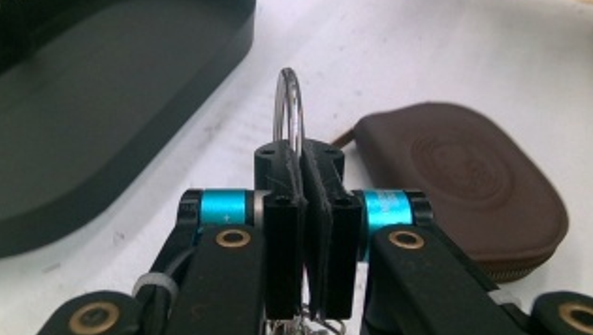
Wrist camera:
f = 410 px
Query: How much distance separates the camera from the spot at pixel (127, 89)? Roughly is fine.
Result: 27 centimetres
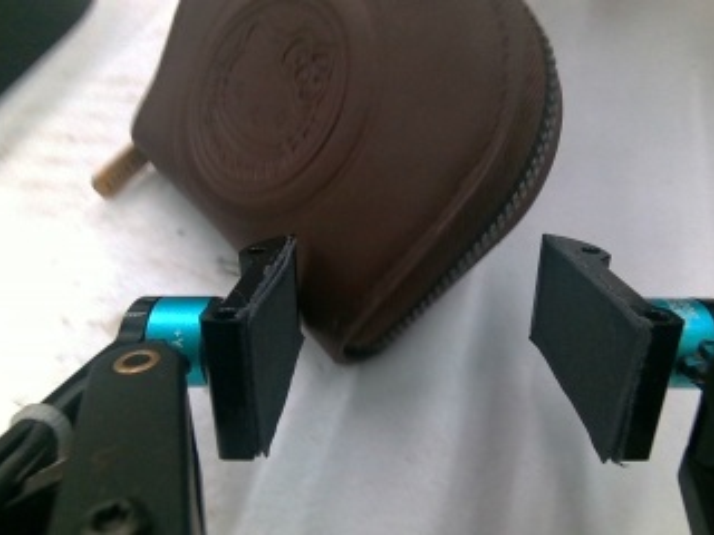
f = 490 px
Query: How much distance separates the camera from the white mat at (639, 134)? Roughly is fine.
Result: 16 centimetres
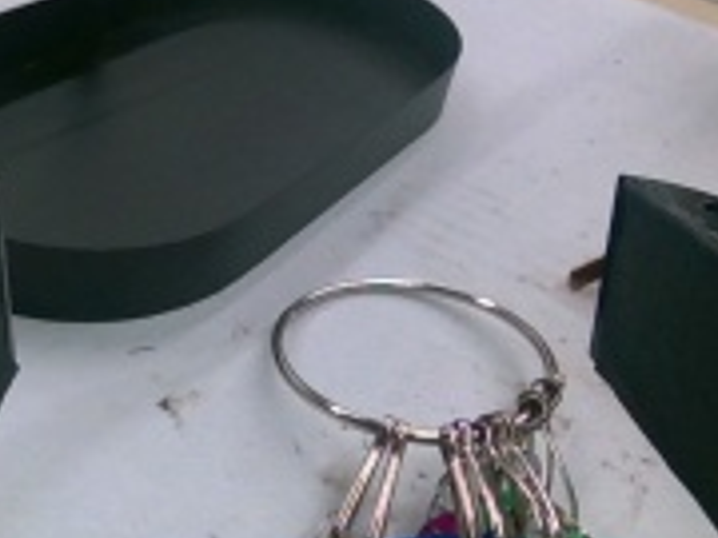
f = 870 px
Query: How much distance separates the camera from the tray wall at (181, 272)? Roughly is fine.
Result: 27 centimetres
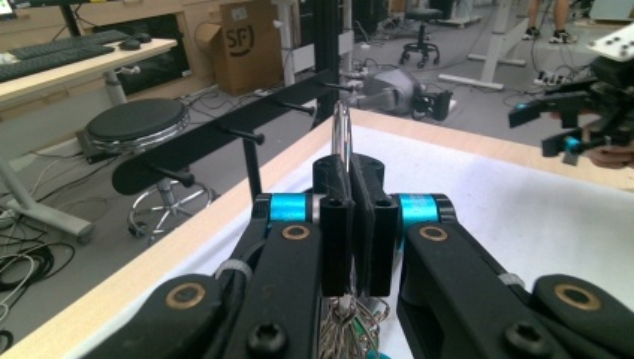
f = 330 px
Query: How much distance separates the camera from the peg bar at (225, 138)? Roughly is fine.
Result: 26 centimetres
